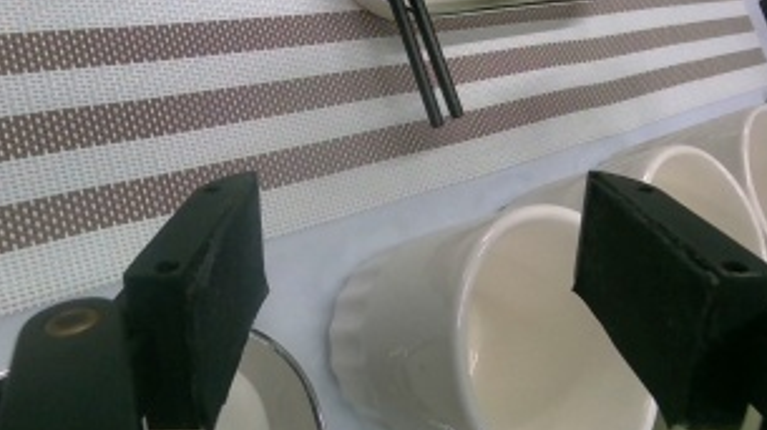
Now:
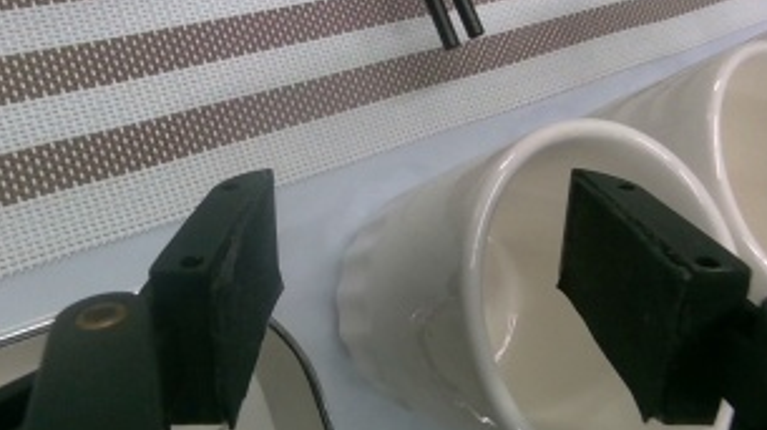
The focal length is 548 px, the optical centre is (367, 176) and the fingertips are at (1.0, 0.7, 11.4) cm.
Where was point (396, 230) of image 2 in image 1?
[389, 278]
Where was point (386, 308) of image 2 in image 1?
[376, 342]
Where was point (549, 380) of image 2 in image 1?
[514, 405]
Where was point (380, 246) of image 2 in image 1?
[374, 291]
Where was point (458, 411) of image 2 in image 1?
[431, 428]
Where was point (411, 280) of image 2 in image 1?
[404, 320]
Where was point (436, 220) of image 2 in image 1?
[424, 268]
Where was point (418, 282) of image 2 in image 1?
[407, 321]
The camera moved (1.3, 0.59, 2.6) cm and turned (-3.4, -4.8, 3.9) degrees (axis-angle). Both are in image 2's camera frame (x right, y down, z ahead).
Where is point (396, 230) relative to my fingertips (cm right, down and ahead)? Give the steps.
Match in image 1: (389, 278)
Lens distortion: small
Corrected for the turn = (389, 278) rotated by (3.4, 4.8, -3.9) degrees = (441, 242)
Shift in x = 441 − 396 = 45 px
Pixels from centre = 441 − 367 = 74 px
Depth = (focal length × move right − pixels from centre × move ahead) / shift = (548 × 1.3 − 74 × 2.6) / 45 = (712.4 − 192.4) / 45 = 520 / 45 = 11.6 cm
Right of the camera = (x − centre x) × depth / focal length = (396 − 367) × 11.6 / 548 = 0.6 cm
Down from the camera = (y − centre y) × depth / focal length = (230 − 176) × 11.6 / 548 = 1.1 cm
From the fingertips = (right, down, depth) − fingertips = (0.6, 1.1, 11.6) − (1.0, 0.7, 11.4) = (-0.4, 0.4, 0.2) cm
Is that point where the fingertips would close? yes
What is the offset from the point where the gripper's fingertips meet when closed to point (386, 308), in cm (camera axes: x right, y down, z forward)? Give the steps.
Match in image 1: (376, 342)
Lens distortion: small
Corrected for the turn = (376, 342) rotated by (3.4, 4.8, -3.9) degrees = (432, 305)
Shift in x = 432 − 386 = 46 px
Pixels from centre = 432 − 367 = 65 px
Depth = (focal length × move right − pixels from centre × move ahead) / shift = (548 × 1.3 − 65 × 2.6) / 46 = (712.4 − 169) / 46 = 543.4 / 46 = 11.8 cm
Right of the camera = (x − centre x) × depth / focal length = (386 − 367) × 11.8 / 548 = 0.4 cm
Down from the camera = (y − centre y) × depth / focal length = (308 − 176) × 11.8 / 548 = 2.8 cm
From the fingertips = (right, down, depth) − fingertips = (0.4, 2.8, 11.8) − (1.0, 0.7, 11.4) = (-0.6, 2.1, 0.4) cm
Is that point where the fingertips would close? no
